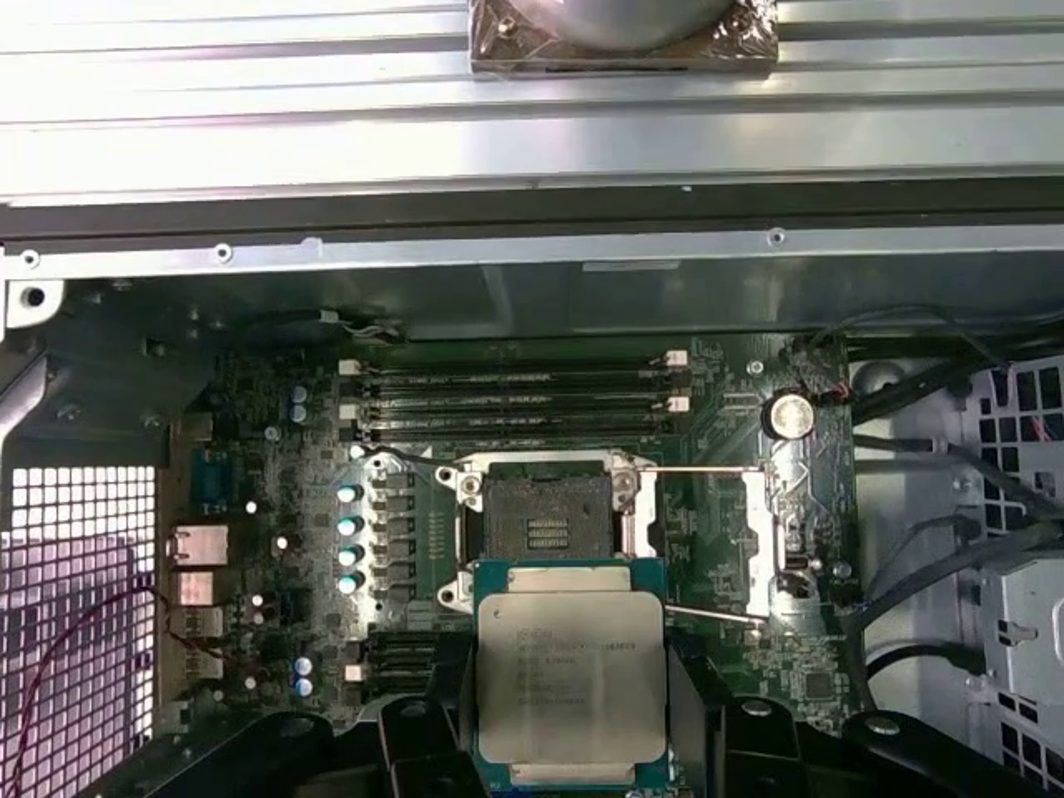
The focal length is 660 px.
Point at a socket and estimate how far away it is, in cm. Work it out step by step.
Pixel: (546, 529)
Edges: (485, 518), (612, 515)
Span in pixels = √((612 − 485)² + (518 − 515)²) = 127 px
True span ≈ 5.8 cm
Distance from the camera = focal length × true span / span in pixels = 660 × 5.8 / 127 = 30.1 cm
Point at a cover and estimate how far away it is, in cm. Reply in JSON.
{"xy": [765, 541], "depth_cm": 30.2}
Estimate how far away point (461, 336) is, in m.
0.31
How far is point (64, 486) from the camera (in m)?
0.22
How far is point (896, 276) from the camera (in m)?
0.23
